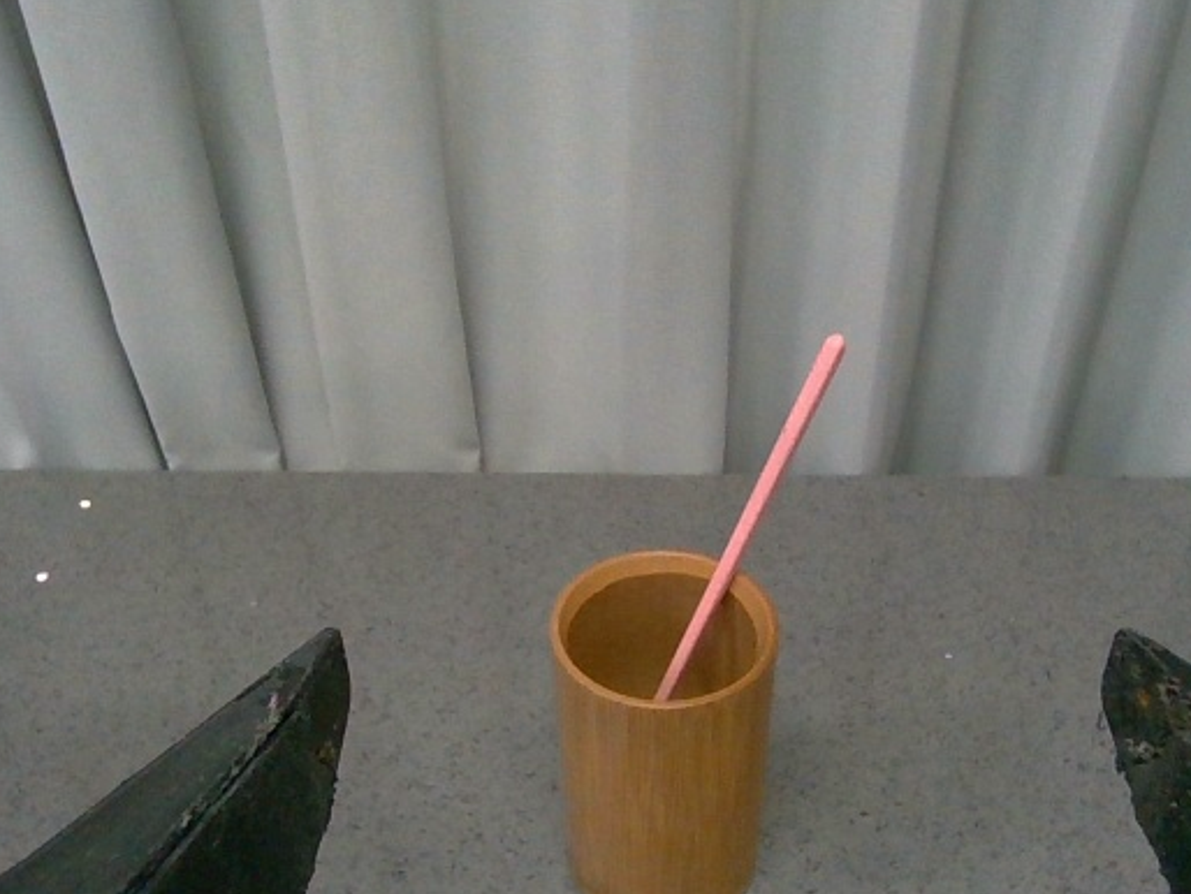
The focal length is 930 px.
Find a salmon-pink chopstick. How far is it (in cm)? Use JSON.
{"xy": [754, 510], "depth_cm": 33.6}
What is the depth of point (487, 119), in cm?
54.7
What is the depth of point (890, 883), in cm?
37.6
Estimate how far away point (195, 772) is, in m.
0.075
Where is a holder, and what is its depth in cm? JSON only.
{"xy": [668, 774], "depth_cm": 30.8}
